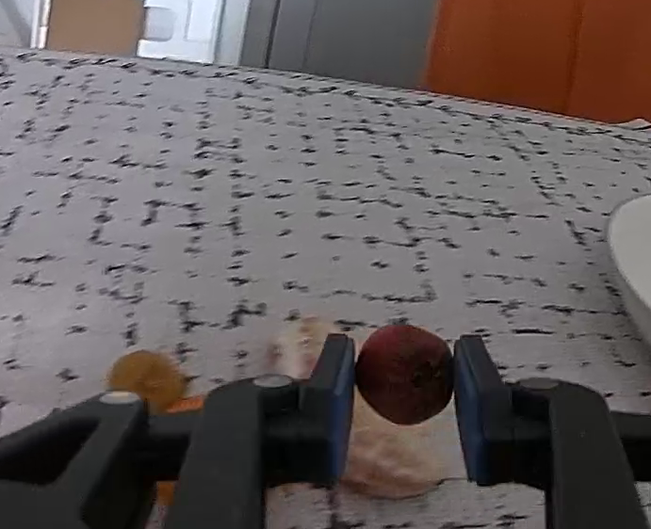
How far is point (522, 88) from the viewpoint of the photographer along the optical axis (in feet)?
2.608

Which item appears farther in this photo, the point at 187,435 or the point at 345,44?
the point at 345,44

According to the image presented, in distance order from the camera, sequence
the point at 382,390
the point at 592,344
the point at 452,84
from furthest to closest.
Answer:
the point at 452,84 → the point at 592,344 → the point at 382,390

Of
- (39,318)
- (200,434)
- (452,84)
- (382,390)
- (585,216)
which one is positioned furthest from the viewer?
(452,84)

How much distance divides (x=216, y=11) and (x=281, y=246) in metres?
1.452

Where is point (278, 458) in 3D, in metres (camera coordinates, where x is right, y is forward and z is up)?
(-0.007, 0.100, -0.028)

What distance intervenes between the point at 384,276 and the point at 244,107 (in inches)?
7.81

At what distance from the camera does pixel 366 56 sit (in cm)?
175.1

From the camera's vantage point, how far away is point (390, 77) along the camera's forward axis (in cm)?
178.8

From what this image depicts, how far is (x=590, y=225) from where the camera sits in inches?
16.22

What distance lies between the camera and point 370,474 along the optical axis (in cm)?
22.2

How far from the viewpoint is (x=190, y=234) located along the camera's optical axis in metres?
0.327

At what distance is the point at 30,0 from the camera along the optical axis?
1.571m

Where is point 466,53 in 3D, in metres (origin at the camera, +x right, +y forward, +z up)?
(0.151, 0.723, 0.228)

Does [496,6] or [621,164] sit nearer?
[621,164]

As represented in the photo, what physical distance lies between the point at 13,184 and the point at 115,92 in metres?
0.140

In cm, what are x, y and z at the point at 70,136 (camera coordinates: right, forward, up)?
(-15.1, 38.9, 7.1)

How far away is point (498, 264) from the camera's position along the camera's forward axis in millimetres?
356

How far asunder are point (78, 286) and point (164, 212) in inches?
2.93

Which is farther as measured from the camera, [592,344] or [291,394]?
[592,344]

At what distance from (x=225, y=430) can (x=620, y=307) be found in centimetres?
30.7

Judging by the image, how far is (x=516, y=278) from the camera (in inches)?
13.78

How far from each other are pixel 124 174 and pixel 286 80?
0.665 ft
